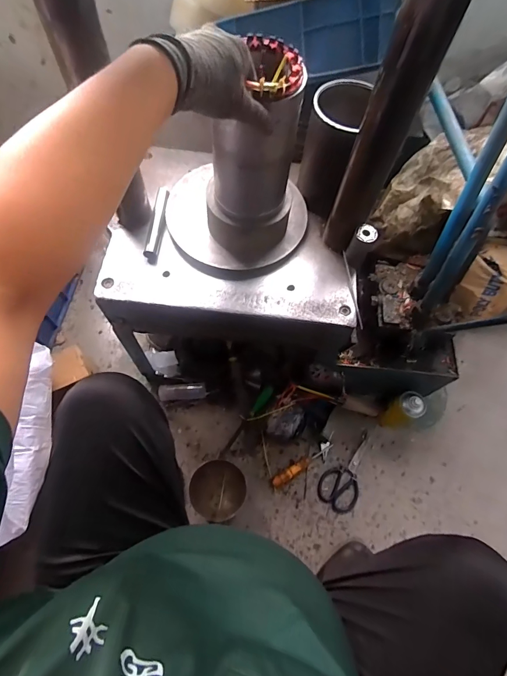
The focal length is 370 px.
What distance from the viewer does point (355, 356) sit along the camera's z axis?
2.645 ft

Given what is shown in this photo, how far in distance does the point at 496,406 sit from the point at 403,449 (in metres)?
0.374

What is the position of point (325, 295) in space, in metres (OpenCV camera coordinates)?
(0.128, -0.077, 0.657)

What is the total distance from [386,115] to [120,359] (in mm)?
862

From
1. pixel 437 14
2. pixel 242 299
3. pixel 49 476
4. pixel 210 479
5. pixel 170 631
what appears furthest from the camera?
pixel 210 479

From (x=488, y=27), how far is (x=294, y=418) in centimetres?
105.1

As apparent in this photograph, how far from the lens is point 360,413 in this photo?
1.010m

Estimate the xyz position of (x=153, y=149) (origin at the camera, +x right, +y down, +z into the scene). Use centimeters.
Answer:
(-21.4, -40.4, 78.2)

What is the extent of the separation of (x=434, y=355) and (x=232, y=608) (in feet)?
2.202

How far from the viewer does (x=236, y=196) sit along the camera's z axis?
1.826 ft

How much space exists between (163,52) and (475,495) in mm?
1098

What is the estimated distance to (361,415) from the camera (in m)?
1.011

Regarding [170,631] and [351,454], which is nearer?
[170,631]

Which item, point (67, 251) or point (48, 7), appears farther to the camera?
point (48, 7)

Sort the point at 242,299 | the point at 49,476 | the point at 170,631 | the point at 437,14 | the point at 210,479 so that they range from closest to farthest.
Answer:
the point at 170,631 → the point at 437,14 → the point at 49,476 → the point at 242,299 → the point at 210,479

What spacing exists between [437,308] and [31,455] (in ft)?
2.776

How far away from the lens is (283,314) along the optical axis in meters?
0.638

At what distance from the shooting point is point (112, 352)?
1.048m

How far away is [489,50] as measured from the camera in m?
0.889

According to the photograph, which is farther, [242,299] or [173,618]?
[242,299]

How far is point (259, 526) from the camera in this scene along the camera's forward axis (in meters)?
0.895

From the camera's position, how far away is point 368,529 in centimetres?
90.1

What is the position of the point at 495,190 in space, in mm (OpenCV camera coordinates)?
(331, -202, 502)
